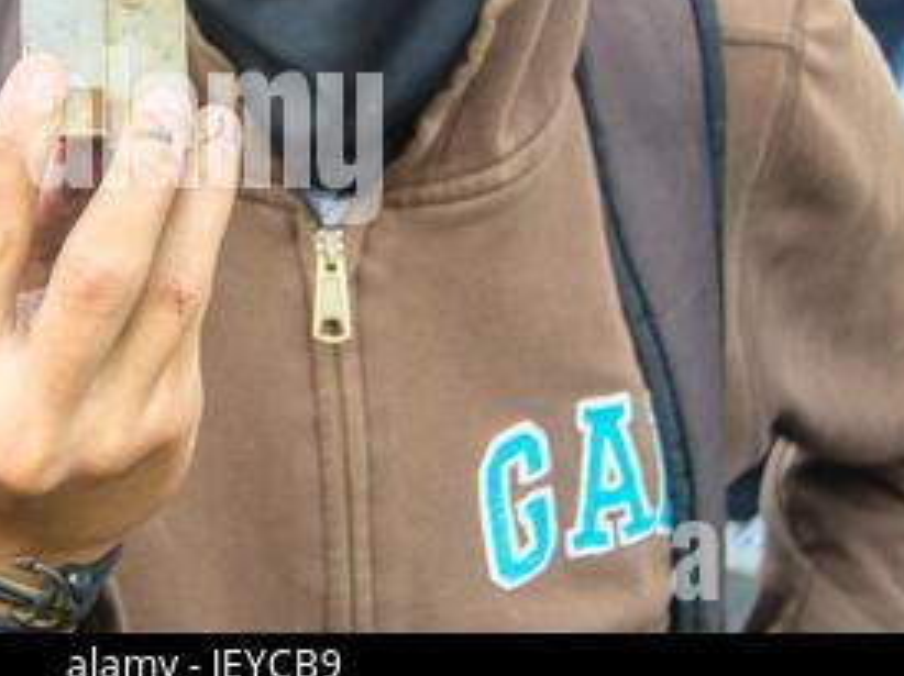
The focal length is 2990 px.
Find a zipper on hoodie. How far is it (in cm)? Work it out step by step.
Position in the image: (341, 413)
Edge pixels: (328, 196), (354, 628)
Span in the image = √((354 − 328)² + (628 − 196)²) = 433 px
True span ≈ 14.2 cm
Depth = focal length × true span / span in the image = 2990 × 14.2 / 433 = 98.1 cm
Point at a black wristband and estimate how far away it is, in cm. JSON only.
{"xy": [14, 598], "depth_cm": 87.9}
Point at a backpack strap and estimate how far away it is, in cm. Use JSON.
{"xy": [664, 199], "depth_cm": 102.5}
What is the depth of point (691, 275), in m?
1.027
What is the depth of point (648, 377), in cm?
101.9
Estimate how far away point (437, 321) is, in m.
0.996
